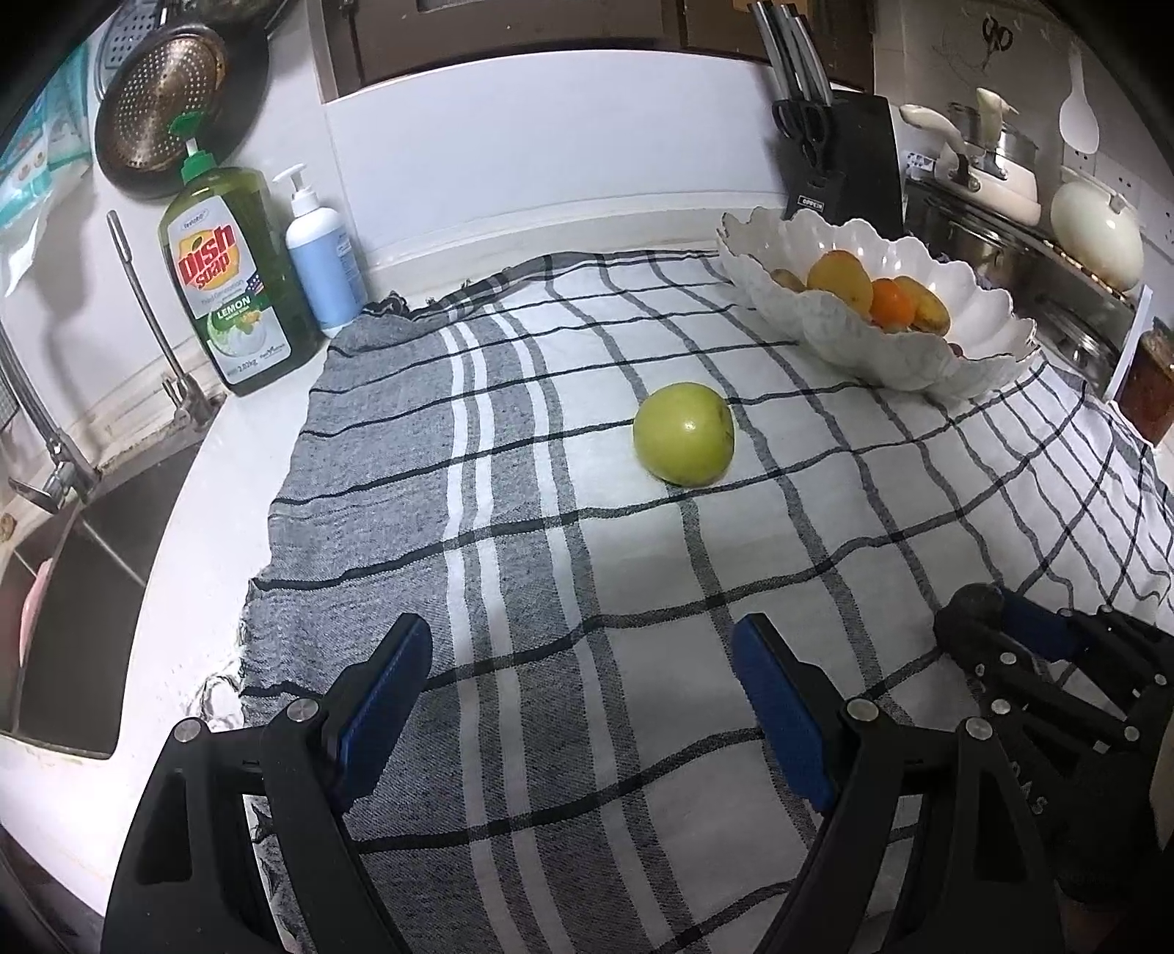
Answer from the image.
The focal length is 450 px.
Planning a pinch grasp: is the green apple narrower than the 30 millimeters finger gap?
nope
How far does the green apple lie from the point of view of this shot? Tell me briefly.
I'd say 189 millimeters.
